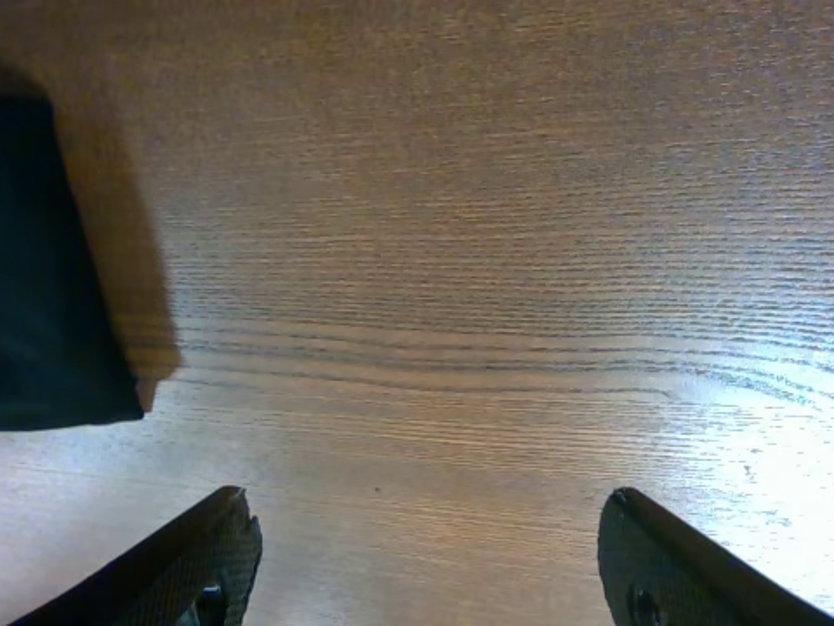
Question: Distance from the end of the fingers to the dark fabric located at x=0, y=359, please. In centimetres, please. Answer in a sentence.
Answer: The dark fabric is 25 centimeters away.

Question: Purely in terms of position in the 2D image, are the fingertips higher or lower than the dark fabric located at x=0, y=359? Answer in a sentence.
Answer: The fingertips are lower in the 2D image.

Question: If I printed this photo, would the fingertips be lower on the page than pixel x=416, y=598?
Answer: No.

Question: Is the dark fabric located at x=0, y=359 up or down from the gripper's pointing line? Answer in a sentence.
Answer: Move down.

